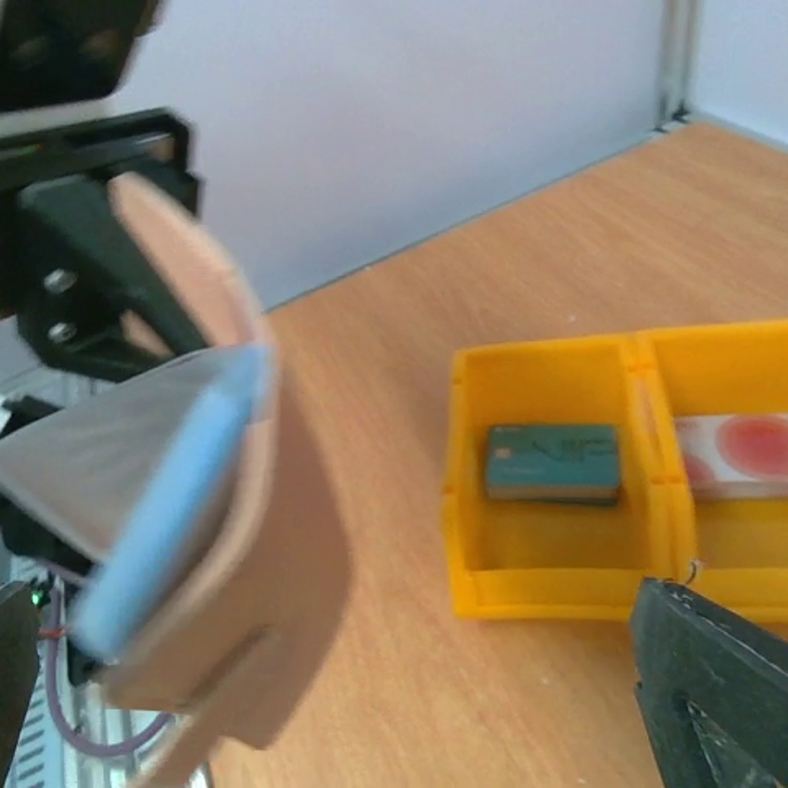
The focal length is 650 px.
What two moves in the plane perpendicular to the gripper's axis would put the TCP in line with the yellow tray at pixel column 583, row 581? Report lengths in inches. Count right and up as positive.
[+5.5, -7.1]
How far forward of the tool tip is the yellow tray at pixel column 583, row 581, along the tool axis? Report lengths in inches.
8.1
